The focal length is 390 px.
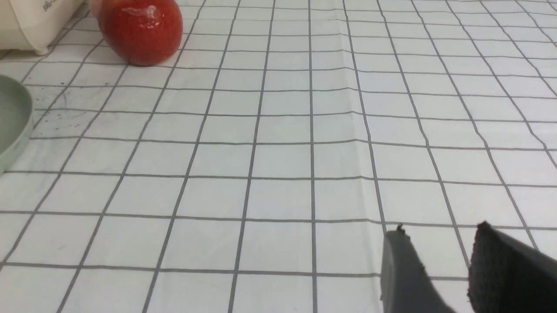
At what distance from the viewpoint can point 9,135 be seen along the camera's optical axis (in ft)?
1.03

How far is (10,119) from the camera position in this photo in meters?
0.33

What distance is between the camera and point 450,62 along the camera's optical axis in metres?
0.39

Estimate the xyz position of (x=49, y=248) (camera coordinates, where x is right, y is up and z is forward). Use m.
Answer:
(-0.149, -0.053, 0.249)

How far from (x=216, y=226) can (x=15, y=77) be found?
30.6 centimetres

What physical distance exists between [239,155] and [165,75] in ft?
0.49

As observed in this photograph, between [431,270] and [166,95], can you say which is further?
[166,95]

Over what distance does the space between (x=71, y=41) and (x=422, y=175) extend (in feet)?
1.36

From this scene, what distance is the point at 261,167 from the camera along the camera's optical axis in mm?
294

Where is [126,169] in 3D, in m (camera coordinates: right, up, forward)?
(-0.121, -0.004, 0.299)

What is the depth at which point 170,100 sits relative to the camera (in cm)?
36.6

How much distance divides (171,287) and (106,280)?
0.04m

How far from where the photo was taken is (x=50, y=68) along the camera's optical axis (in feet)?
1.38

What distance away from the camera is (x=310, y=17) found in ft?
1.57

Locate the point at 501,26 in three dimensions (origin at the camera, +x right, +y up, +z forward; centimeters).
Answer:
(23.5, 15.1, 43.6)

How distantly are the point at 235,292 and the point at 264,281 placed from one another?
0.02 metres

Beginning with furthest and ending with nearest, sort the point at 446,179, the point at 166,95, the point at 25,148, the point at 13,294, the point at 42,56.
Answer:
the point at 42,56, the point at 166,95, the point at 25,148, the point at 446,179, the point at 13,294

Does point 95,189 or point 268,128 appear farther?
point 268,128

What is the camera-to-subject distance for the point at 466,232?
24.5 centimetres

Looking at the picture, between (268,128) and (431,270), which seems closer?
(431,270)

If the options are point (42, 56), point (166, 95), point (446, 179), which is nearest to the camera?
point (446, 179)

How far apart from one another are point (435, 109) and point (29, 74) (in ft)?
1.33

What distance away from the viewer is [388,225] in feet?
0.82
